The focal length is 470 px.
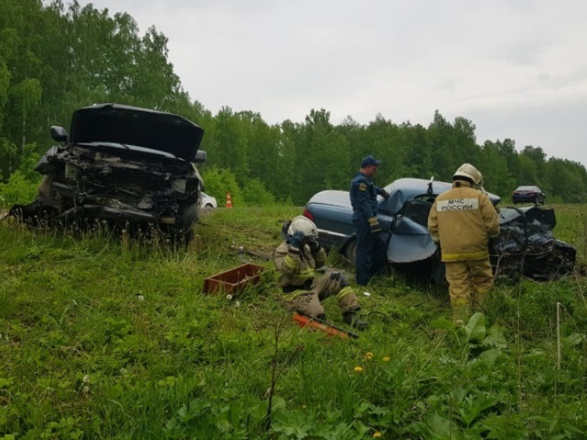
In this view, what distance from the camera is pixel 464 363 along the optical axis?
2.95 meters

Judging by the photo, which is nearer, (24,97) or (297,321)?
(297,321)

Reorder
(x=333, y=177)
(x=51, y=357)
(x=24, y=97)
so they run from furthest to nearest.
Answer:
(x=333, y=177)
(x=24, y=97)
(x=51, y=357)

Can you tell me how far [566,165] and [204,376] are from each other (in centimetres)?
8805

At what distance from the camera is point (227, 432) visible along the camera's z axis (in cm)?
213

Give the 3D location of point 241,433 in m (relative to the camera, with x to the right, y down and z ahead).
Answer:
(-0.23, 0.96, 2.11)

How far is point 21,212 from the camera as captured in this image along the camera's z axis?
5.98 meters

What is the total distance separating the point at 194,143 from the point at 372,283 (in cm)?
320

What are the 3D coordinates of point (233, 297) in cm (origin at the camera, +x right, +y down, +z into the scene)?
(-61, 79, 474)

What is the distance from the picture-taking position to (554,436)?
6.62 feet

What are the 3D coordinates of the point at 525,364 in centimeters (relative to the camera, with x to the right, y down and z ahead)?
(151, 94, 306)

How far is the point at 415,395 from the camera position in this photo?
2626mm

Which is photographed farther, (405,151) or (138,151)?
(405,151)

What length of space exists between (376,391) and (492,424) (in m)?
0.72

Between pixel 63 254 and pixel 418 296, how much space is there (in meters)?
4.22

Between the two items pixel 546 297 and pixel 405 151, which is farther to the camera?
pixel 405 151

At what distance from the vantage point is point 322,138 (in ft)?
151

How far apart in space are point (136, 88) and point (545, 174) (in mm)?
65999

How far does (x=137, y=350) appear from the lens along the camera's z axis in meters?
3.31

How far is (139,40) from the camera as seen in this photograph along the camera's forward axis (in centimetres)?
2911

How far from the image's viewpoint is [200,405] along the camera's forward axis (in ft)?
7.45

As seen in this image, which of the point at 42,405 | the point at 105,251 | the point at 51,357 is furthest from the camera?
the point at 105,251

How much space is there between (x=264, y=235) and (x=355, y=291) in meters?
3.54
